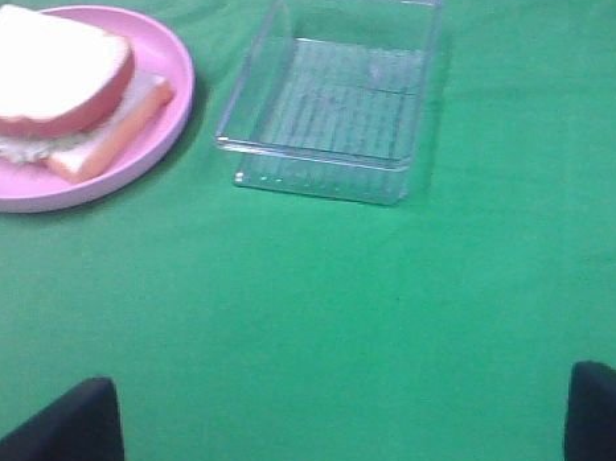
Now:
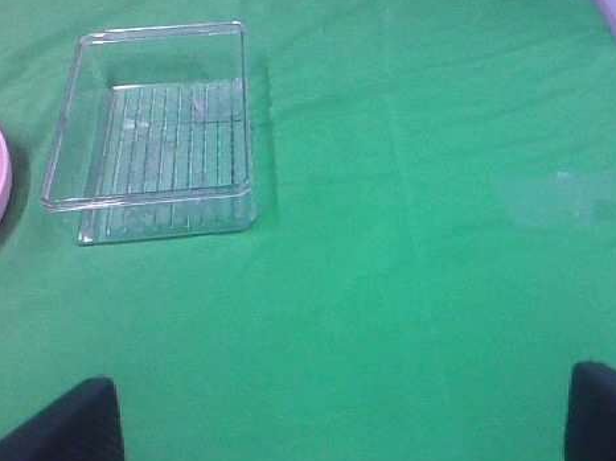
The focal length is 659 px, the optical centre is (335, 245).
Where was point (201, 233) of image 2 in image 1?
[348, 198]
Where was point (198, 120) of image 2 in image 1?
[371, 87]
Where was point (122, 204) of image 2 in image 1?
[281, 154]
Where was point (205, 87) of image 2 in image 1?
[385, 55]
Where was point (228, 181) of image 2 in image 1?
[385, 154]
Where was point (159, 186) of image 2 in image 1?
[319, 145]
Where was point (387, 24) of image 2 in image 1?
[590, 22]
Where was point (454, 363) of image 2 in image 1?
hidden
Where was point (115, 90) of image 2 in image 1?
[299, 42]
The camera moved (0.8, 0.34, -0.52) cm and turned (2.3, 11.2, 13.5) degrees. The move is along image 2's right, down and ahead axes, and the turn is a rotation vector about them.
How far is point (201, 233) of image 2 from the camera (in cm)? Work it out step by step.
Match in image 1: (348, 198)
Lens distortion: small
Corrected for the turn = (348, 198) rotated by (-2.3, -11.2, -13.5) degrees = (211, 237)
Parallax in x = 211 − 201 = 10 px
Pixels from centre = 211 − 335 = -124 px
Depth = (focal length × move right − pixels from centre × move ahead) ÷ parallax = (659 × 0.8 − (-124) × (-0.52)) ÷ 10 = (527.2 − 64.48) ÷ 10 = 462.72 ÷ 10 = 46.3 cm
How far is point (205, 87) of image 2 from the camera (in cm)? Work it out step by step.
Match in image 1: (385, 55)
Lens distortion: small
Corrected for the turn = (385, 55) rotated by (-2.3, -11.2, -13.5) degrees = (214, 90)
Parallax in x = 214 − 205 = 9 px, too small to triangulate
Depth by eye ≈ 56.1 cm
